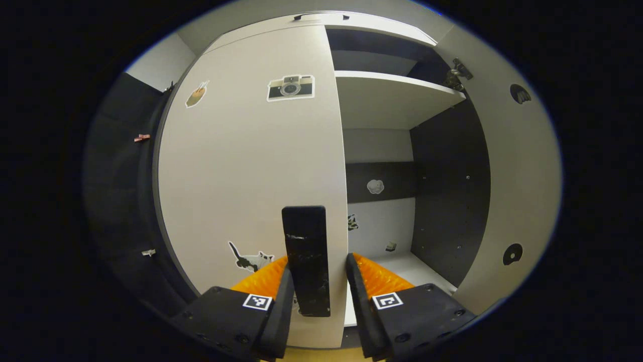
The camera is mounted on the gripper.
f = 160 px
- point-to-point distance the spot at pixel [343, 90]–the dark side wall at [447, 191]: 12.5 inches
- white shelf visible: yes
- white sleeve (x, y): not in this picture
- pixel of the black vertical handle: [305, 251]
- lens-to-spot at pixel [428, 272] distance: 12.3 inches
